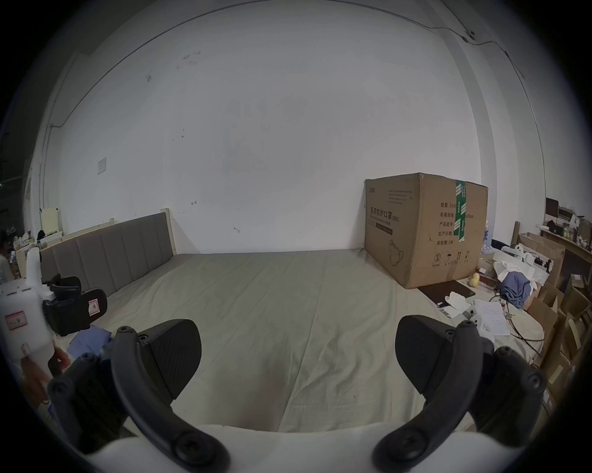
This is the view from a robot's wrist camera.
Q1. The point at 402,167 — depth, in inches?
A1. 42.7

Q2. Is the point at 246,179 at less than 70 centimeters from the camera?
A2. no

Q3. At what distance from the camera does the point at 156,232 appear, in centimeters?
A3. 101.6

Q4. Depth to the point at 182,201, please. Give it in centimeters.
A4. 116.4

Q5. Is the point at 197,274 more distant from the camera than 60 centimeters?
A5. yes

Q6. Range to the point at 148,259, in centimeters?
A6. 90.7

